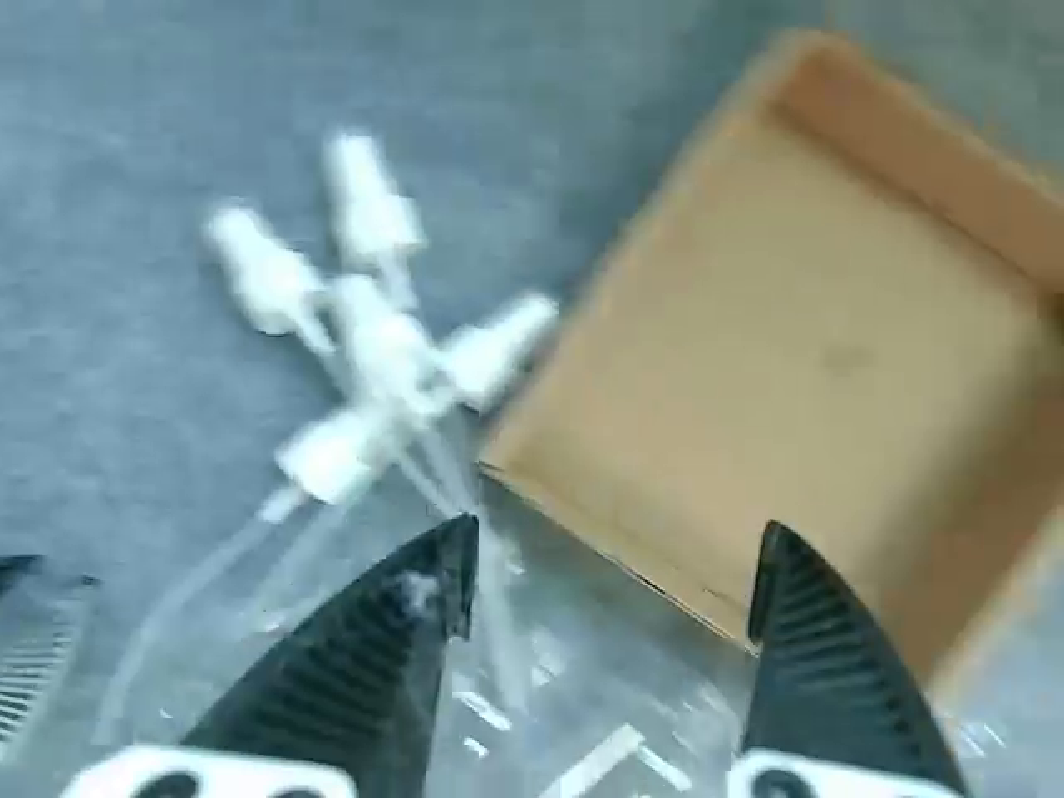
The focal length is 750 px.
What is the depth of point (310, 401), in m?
0.249
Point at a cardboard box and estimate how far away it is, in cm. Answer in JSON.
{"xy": [815, 341], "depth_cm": 24.7}
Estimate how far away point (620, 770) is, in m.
0.251
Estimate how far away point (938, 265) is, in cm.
24.5
